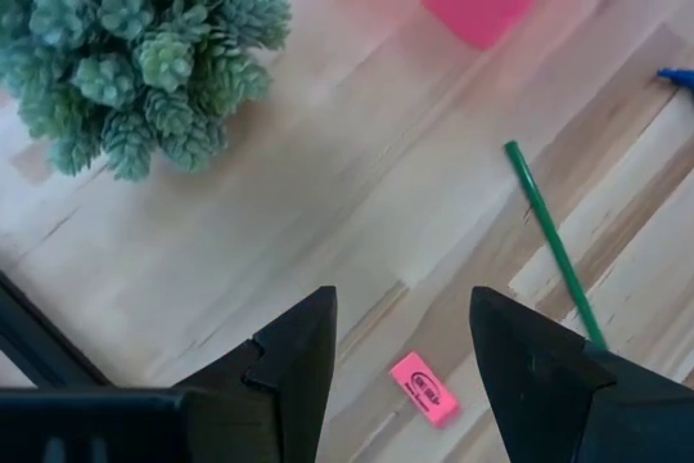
(1) The pink eraser — how wide is it in reality?
1) 0.8 in
2) 0.4 in
Solution: 1)
(2) I'd like the real length of the pink eraser, please.
1) 1.9 in
2) 1.0 in
Solution: 1)
(3) Tell me the distance between the camera and the pink eraser.
1) 10.5 in
2) 18.7 in
3) 5.9 in
Solution: 1)
